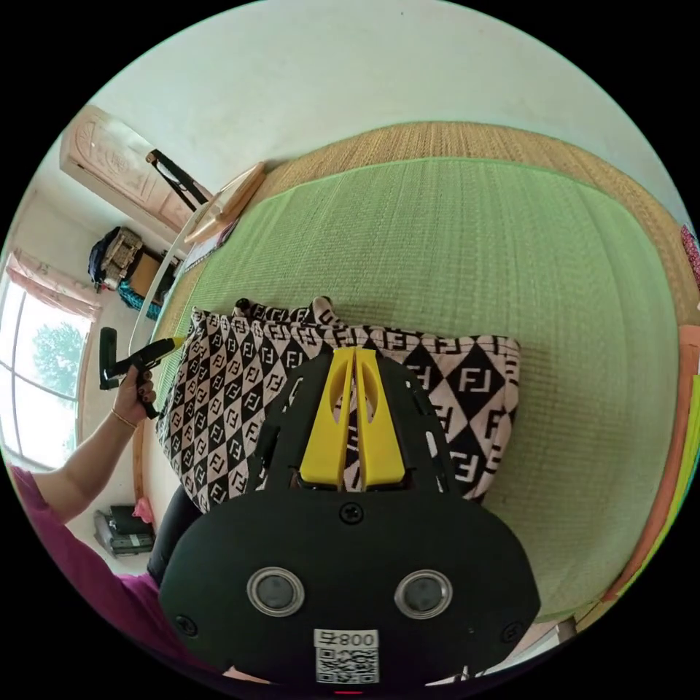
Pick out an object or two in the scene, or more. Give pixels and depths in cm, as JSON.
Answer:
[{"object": "shirt", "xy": [240, 386], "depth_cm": 33.2}, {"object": "mat", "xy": [452, 240], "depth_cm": 27.0}]

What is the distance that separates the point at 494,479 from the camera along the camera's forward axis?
172 mm

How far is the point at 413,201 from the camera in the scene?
31.8cm

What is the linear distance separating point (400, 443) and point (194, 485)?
428 mm

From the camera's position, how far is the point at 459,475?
0.156m

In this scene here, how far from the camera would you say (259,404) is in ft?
0.986

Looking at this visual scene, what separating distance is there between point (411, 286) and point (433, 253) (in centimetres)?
6.9

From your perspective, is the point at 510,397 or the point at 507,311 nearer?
the point at 510,397

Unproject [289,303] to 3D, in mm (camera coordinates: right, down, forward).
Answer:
(-125, -102, 376)

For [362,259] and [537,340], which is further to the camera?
[362,259]

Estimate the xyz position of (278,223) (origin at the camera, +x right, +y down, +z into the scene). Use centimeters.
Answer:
(-21.5, -37.8, 48.9)

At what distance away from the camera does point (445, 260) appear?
0.877 ft

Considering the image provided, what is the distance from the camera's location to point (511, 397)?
0.160 m

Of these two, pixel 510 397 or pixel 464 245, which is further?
pixel 464 245

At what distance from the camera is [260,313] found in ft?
1.275

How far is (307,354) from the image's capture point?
0.941 feet

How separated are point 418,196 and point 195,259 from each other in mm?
952

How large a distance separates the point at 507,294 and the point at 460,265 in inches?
3.14
